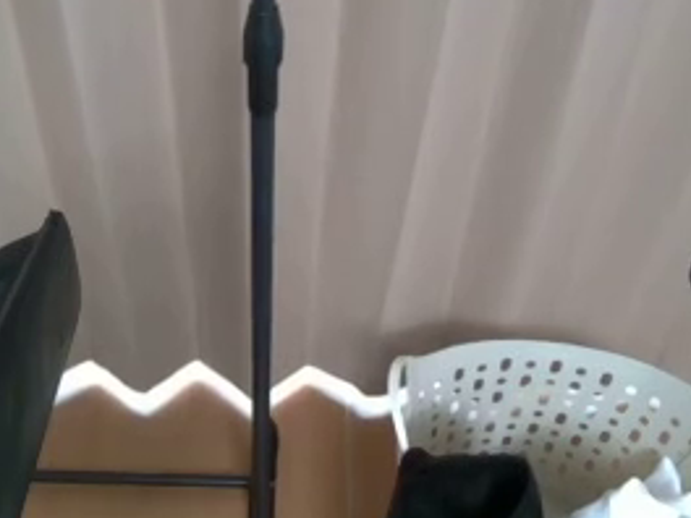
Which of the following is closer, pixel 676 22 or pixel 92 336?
pixel 676 22

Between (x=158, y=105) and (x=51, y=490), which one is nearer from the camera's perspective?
(x=158, y=105)

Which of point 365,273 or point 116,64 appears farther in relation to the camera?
point 365,273

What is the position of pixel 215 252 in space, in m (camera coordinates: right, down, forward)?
(-0.190, -0.009, 1.248)

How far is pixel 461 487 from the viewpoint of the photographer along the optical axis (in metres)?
0.92

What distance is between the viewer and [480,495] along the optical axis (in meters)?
0.92

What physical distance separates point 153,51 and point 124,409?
64.3 cm

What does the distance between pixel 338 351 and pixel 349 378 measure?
6.2 cm

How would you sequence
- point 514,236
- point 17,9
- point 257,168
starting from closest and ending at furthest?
point 257,168
point 17,9
point 514,236

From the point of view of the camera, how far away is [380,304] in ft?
4.29

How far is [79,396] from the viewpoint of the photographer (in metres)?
1.43

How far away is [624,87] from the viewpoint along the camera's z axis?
1.06 metres

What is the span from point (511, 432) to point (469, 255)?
0.28m

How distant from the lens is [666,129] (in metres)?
1.10

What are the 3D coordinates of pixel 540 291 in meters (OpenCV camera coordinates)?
(0.295, 0.051, 1.300)

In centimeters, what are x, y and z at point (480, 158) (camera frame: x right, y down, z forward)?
(17.7, -13.2, 113.3)

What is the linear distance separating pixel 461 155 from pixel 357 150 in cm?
13.7

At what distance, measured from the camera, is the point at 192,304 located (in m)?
1.34

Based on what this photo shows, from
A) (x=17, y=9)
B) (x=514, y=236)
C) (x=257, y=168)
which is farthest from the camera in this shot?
(x=514, y=236)

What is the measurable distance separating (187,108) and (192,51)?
0.283ft

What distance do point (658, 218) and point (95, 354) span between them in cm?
89.4

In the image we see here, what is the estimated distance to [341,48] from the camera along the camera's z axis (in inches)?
40.74

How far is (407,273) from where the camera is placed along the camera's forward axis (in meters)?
1.26
